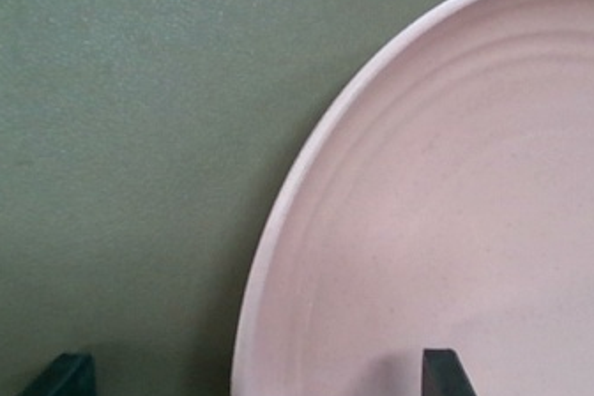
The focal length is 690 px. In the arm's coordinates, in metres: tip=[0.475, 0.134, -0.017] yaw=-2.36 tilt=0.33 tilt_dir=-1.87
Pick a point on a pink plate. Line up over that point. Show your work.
Pink plate: pixel (586, 182)
Going straight down, the gripper lands at: (256, 374)
Offset right in the picture ≈ 0.092 m
Offset up in the picture ≈ 0.043 m
Picture right, in the arm's axes = (cos(yaw), sin(yaw)) = (cos(-2.36), sin(-2.36)) = (-0.710, -0.704)
Picture up, in the arm's axes = (-sin(yaw), cos(yaw)) = (0.704, -0.710)
Move = offset right × picture right + offset up × picture up = 0.092 × (-0.710, -0.704) + 0.043 × (0.704, -0.710) = (-0.035, -0.095) m
New position = tip + move = (0.475, 0.134) + (-0.035, -0.095) = (0.440, 0.039) m
Length of the move = √((-0.035)² + (-0.095)²) = 0.101 m
Already lined up (within 0.02 m)? 0.101 ≥ 0.02, so no
